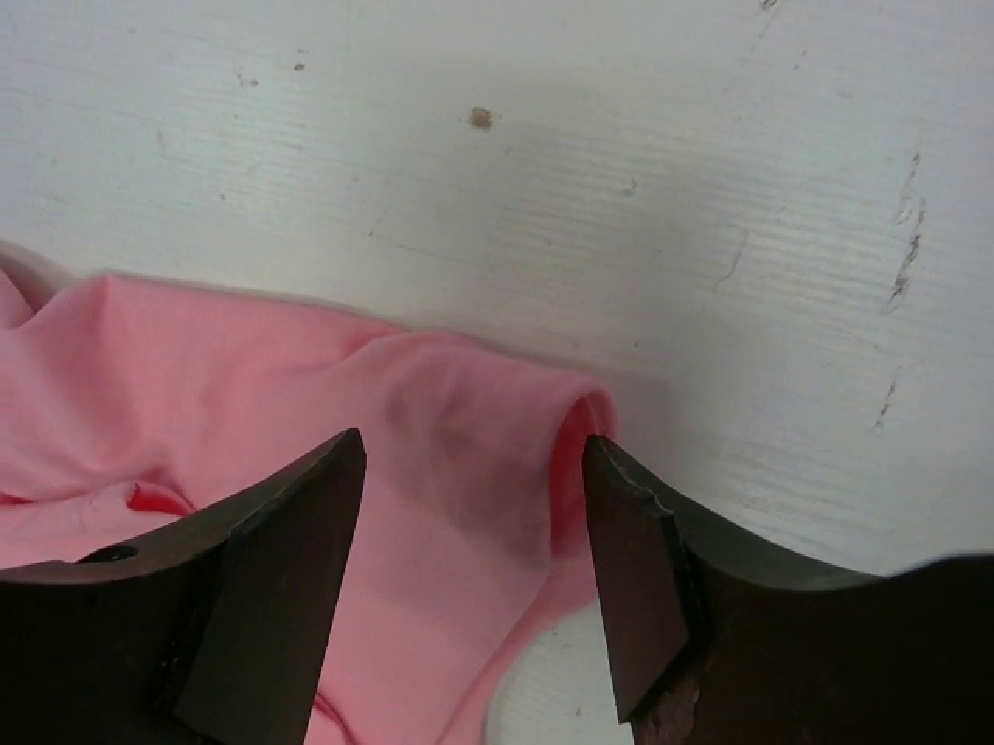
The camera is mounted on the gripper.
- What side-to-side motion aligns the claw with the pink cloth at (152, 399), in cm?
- Probably 11.2 cm to the left.
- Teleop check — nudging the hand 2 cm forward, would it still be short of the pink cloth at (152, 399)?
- yes
